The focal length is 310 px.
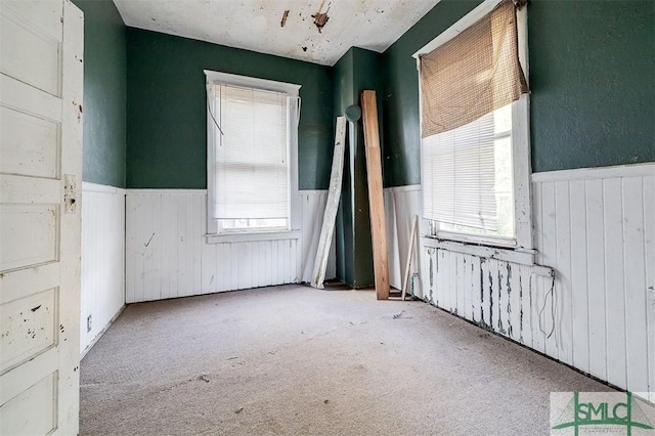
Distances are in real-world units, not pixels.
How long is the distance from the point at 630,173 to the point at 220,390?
244 centimetres

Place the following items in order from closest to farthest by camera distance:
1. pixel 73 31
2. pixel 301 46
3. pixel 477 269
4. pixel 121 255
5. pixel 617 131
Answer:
1. pixel 73 31
2. pixel 617 131
3. pixel 477 269
4. pixel 121 255
5. pixel 301 46

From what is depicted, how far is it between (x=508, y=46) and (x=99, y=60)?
3.10m

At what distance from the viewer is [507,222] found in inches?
89.5

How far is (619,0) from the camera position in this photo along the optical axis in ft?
5.32

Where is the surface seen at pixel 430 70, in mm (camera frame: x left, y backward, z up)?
(-995, -2963, 1431)

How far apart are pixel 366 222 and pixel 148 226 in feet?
7.98

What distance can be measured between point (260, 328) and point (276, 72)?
10.0 ft

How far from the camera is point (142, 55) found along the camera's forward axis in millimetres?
3283

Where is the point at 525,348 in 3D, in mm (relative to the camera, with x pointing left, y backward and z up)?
(-1372, -2121, -904)

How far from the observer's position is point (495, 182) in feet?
7.66

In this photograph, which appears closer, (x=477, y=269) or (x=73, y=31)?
(x=73, y=31)

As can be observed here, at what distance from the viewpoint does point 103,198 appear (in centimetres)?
255

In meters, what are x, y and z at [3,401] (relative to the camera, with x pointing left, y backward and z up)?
(1.10, -1.04, -0.62)

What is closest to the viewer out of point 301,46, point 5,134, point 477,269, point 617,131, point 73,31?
point 5,134

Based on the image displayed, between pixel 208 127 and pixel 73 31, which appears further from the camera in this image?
pixel 208 127

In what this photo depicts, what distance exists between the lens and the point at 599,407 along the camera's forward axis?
1504 mm

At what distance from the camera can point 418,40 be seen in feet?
10.4

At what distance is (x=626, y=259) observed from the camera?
1.62 metres

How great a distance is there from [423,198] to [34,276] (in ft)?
9.51

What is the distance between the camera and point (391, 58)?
3.59 m

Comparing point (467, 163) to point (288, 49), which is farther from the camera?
point (288, 49)

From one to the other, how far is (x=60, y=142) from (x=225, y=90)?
257 centimetres
